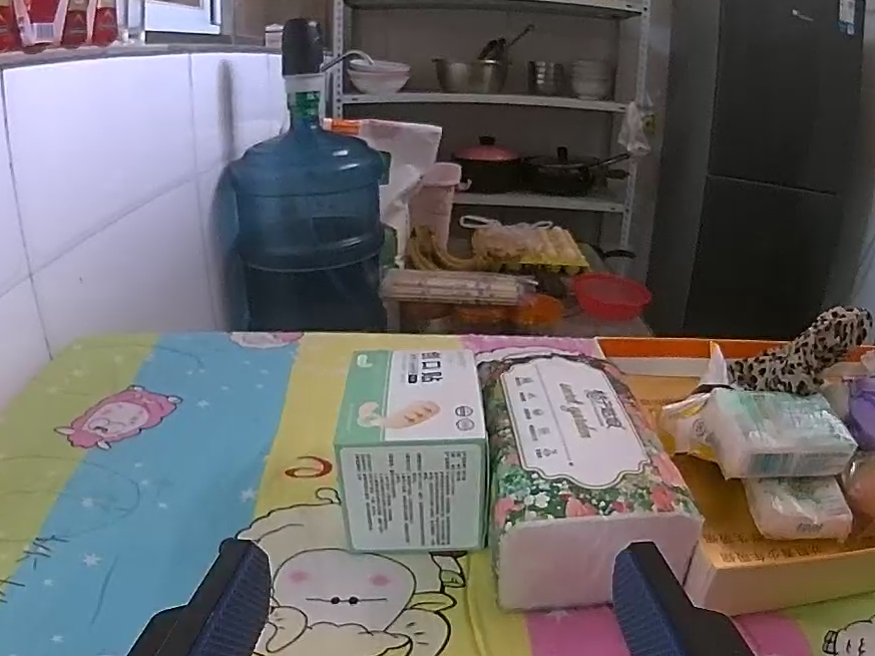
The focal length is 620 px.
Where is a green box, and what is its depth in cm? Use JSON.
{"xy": [410, 423], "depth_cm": 26.9}
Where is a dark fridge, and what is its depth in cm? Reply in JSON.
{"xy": [761, 111], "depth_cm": 164.3}
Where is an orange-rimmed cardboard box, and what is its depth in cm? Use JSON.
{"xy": [739, 573], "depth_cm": 23.4}
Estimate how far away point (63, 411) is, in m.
0.397
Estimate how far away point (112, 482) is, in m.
0.328
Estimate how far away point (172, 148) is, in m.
0.753
